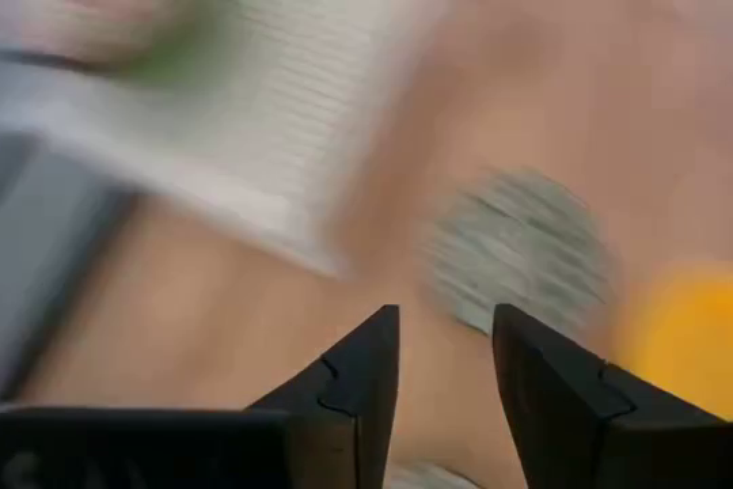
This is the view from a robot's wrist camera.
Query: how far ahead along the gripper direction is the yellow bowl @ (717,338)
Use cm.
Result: 17.4 cm
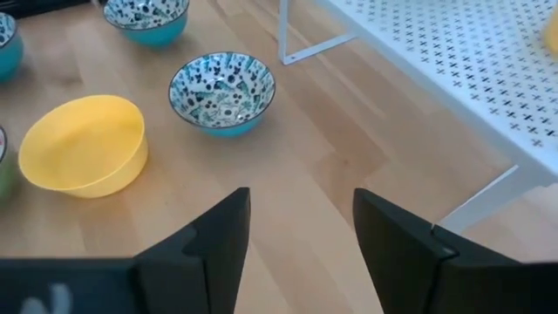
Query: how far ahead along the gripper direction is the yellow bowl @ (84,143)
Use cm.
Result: 23.5 cm
